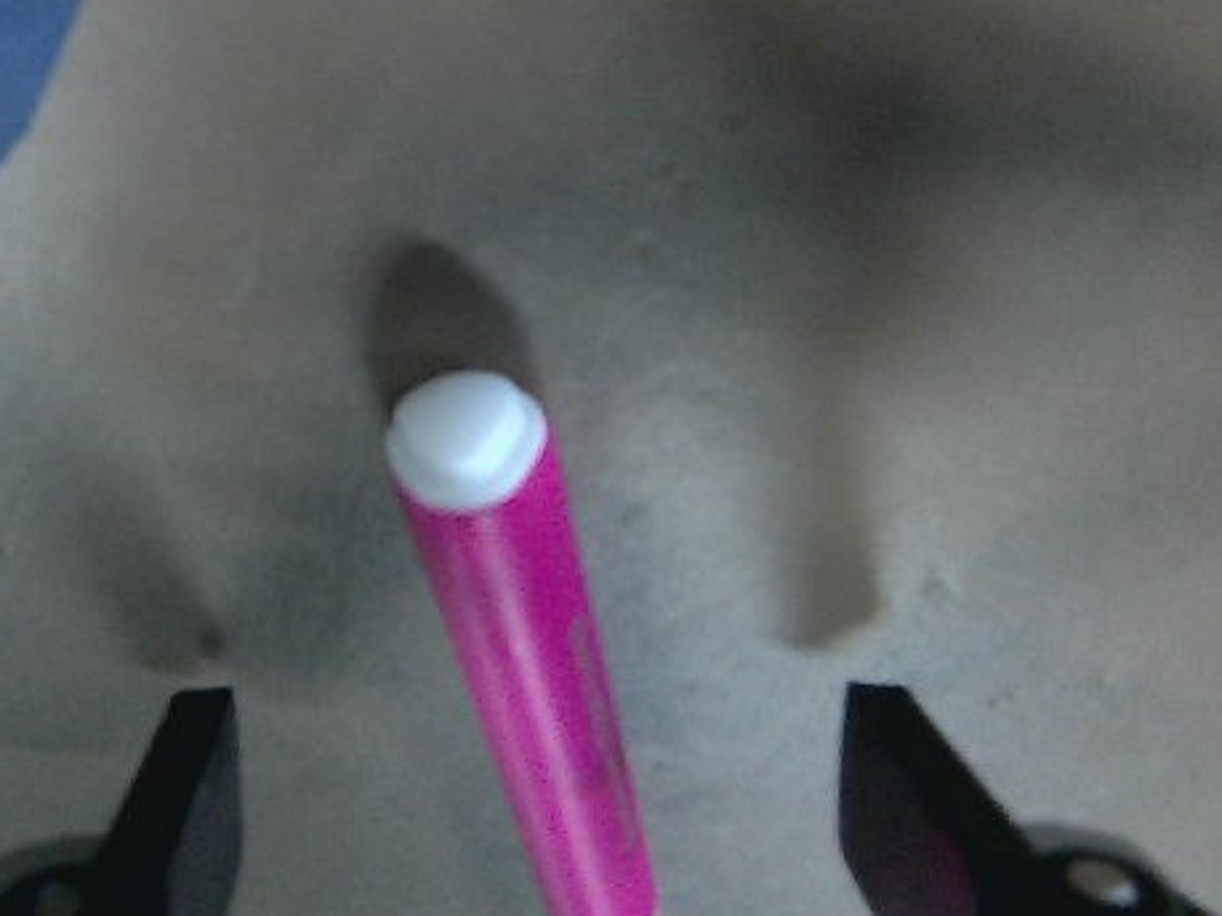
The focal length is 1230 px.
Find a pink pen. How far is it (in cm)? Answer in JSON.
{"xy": [528, 690], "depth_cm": 12.9}
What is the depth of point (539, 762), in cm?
13.7
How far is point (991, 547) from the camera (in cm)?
13.5
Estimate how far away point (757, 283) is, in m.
0.112
